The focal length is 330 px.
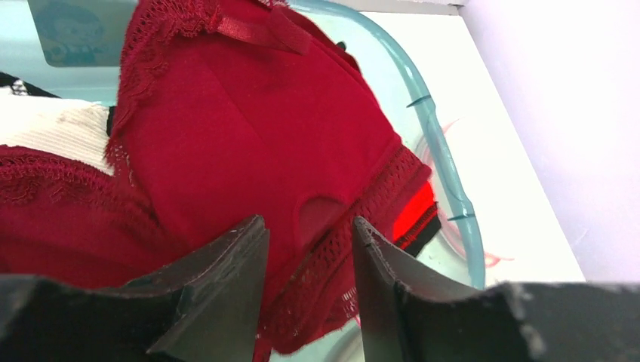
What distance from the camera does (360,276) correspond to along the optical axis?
0.368 ft

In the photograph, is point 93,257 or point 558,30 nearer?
point 93,257

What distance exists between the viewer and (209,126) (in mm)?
137

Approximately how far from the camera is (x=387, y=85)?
267 millimetres

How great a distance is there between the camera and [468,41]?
0.524m

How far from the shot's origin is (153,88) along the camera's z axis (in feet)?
0.429

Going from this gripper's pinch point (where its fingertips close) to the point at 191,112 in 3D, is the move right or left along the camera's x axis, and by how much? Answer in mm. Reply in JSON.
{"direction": "left", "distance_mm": 48}

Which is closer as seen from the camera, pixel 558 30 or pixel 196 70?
pixel 196 70

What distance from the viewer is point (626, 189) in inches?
19.00

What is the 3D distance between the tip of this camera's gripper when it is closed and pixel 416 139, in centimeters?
15.4

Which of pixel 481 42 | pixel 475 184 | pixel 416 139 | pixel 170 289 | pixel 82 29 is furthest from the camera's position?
pixel 481 42

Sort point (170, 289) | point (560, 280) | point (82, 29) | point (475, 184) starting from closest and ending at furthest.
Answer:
1. point (170, 289)
2. point (82, 29)
3. point (475, 184)
4. point (560, 280)

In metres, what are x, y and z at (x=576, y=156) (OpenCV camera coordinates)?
(0.414, -0.046, 0.516)

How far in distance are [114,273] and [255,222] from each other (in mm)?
65

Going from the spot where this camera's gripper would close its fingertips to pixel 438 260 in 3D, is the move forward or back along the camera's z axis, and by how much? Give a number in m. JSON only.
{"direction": "forward", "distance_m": 0.190}

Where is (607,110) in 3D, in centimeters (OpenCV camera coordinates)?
(42.5, -10.9, 47.3)

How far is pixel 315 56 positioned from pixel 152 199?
0.318ft

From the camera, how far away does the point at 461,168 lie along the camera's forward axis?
1.346 feet

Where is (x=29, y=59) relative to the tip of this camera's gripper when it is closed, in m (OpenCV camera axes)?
(-0.140, -0.080, 0.013)

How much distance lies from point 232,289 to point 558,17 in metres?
0.619

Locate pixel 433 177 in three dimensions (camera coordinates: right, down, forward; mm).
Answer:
(92, -6, 259)

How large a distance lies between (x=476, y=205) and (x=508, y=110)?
0.879ft

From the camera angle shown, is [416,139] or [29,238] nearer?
[29,238]

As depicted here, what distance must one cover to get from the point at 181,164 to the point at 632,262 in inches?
26.39

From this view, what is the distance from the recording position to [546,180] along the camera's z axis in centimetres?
55.8

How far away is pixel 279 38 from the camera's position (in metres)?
0.146

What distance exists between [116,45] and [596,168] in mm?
636
